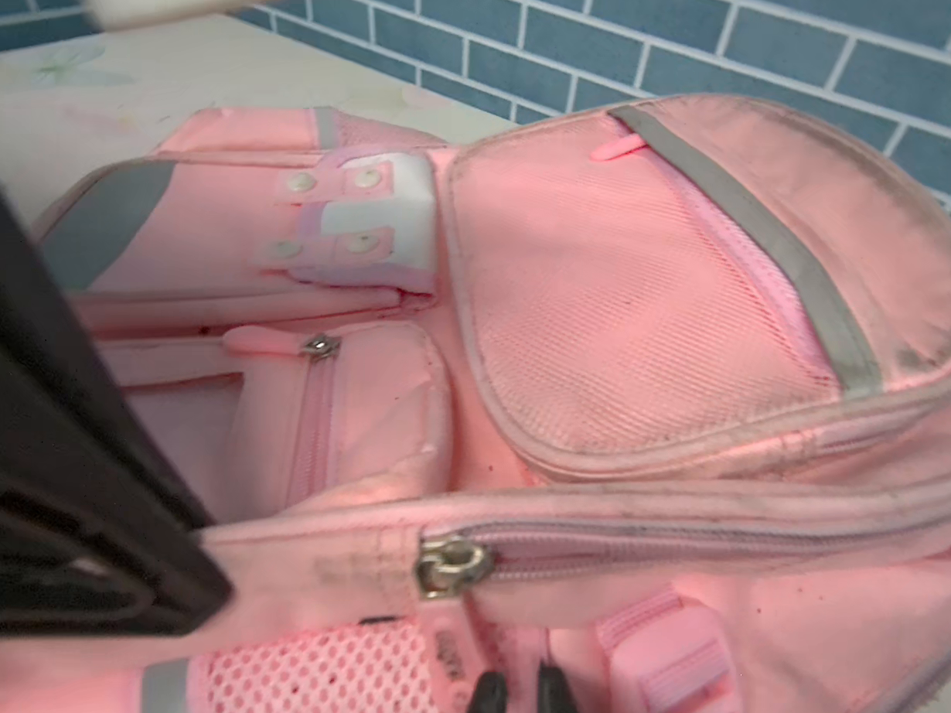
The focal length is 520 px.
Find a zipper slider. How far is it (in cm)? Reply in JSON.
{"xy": [448, 566], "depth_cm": 9.7}
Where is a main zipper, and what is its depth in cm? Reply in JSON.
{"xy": [723, 543], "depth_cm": 10.7}
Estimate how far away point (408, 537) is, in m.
0.096
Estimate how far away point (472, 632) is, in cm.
9.9
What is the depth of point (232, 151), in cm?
28.5
